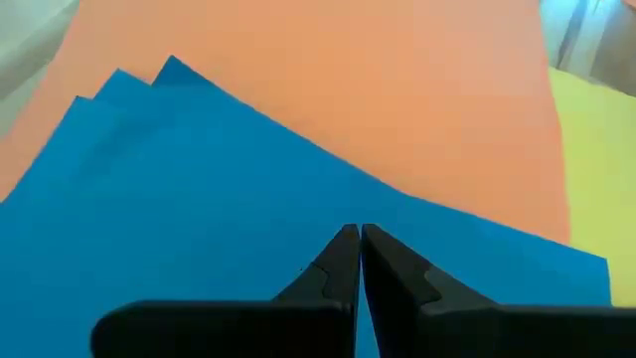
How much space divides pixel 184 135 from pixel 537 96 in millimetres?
242

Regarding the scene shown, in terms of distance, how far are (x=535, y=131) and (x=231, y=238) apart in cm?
21.3

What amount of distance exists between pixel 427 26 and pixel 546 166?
12.9 cm

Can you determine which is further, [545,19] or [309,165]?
[545,19]

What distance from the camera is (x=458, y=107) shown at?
0.22 m

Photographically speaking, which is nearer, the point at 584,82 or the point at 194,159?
the point at 194,159

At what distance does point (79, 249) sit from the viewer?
159 mm

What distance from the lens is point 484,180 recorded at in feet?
0.68

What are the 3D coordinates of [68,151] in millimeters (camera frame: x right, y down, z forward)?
(-137, -16, 173)

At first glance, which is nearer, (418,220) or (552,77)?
(418,220)

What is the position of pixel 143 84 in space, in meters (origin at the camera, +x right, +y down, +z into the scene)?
(-0.106, -0.059, 0.191)

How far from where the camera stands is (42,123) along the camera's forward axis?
176 millimetres

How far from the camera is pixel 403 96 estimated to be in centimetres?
21.7

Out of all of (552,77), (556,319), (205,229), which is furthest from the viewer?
(552,77)

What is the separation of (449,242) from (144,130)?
0.614 feet

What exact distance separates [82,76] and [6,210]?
83 mm

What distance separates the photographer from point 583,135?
0.22m

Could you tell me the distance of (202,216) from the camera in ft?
0.57

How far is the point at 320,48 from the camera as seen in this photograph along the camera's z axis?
8.60 inches

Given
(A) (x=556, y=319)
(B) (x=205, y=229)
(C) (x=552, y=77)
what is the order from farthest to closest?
(C) (x=552, y=77) > (B) (x=205, y=229) > (A) (x=556, y=319)

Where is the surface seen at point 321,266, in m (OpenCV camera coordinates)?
(0.000, 0.019, 0.071)

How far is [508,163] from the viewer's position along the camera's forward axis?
0.698 ft

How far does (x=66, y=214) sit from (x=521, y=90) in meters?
0.29
